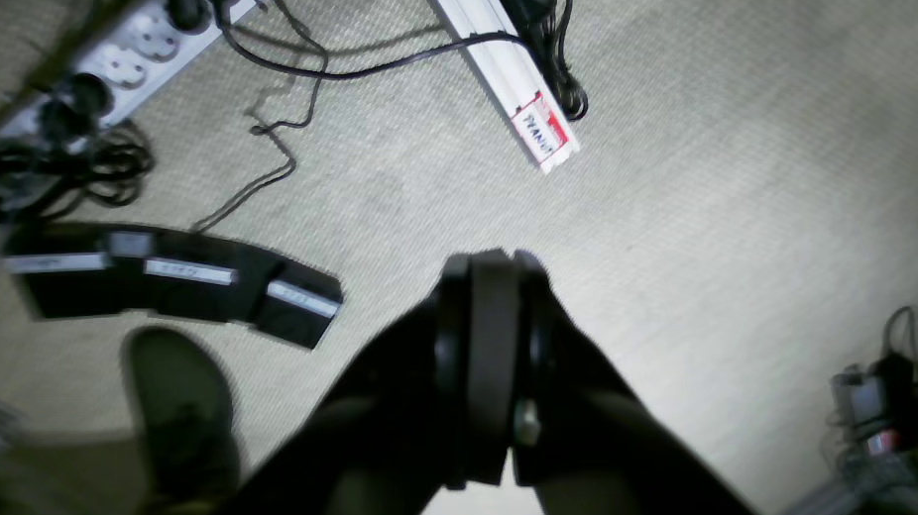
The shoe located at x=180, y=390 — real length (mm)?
around 264 millimetres
